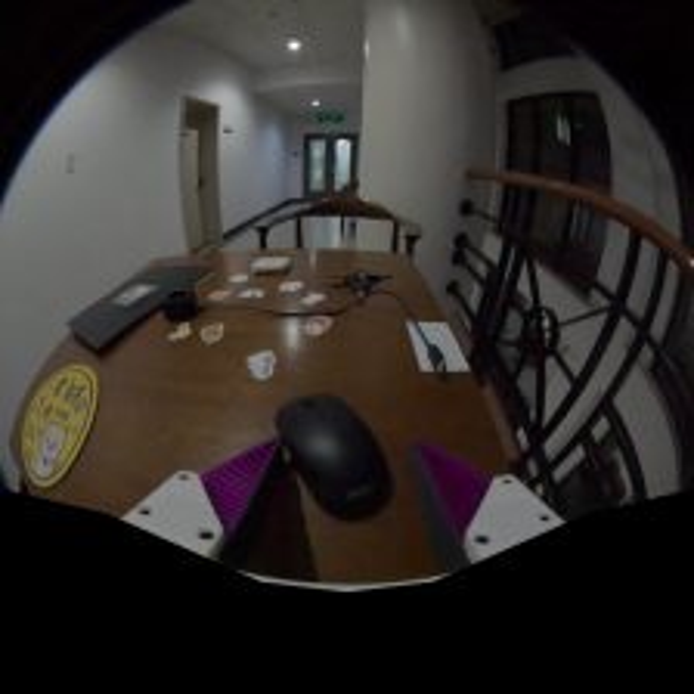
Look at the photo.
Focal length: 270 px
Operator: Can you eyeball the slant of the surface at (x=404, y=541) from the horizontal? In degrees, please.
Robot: 0°.
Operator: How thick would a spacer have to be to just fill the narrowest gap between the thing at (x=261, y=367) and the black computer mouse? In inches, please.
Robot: 3.2 inches.
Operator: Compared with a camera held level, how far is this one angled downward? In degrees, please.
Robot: 36°.
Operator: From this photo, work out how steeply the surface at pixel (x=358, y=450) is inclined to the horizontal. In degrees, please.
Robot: 21°.
